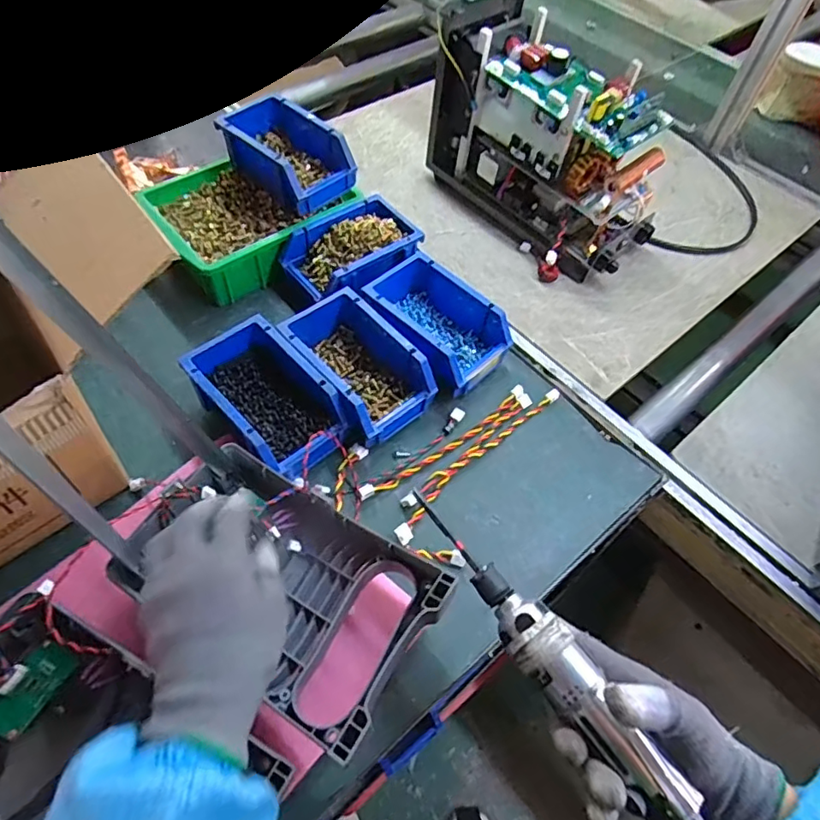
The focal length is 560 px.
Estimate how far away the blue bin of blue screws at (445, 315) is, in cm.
66.4
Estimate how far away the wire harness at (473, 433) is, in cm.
62.1
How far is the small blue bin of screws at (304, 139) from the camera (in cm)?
72.3
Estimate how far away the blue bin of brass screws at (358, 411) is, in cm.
62.4
